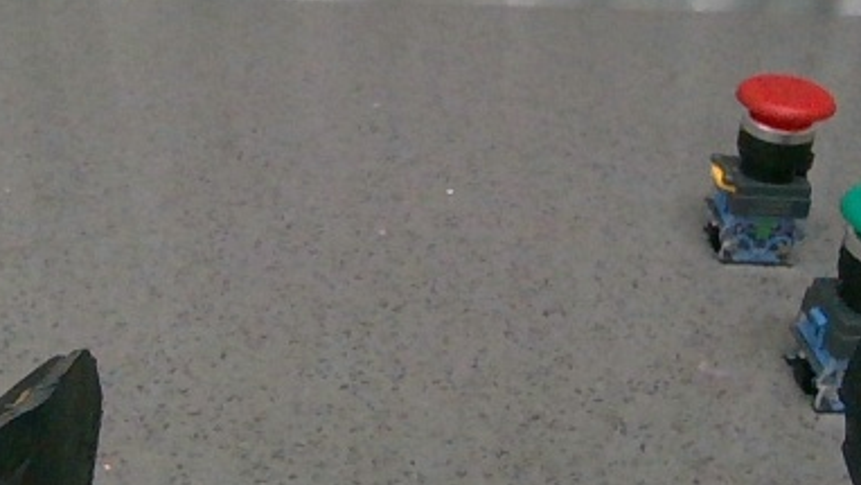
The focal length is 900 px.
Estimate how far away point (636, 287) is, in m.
0.373
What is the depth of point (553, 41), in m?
0.630
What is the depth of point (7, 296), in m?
0.363
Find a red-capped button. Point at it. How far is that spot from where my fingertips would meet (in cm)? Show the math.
Where the fingertips would meet: at (452, 372), depth ~ 10.2 cm
Red-capped button: at (787, 102), depth ~ 35.7 cm
Forward = object depth - fingertip depth = 35.7 - 10.2 = 25.5 cm
Right of the fingertips ~ 15.6 cm
Down from the fingertips ~ -5.3 cm
Distance = sqrt(forward**2 + right**2 + down**2) = sqrt(25.5**2 + 15.6**2 + (-5.3)**2) = 30.4 cm
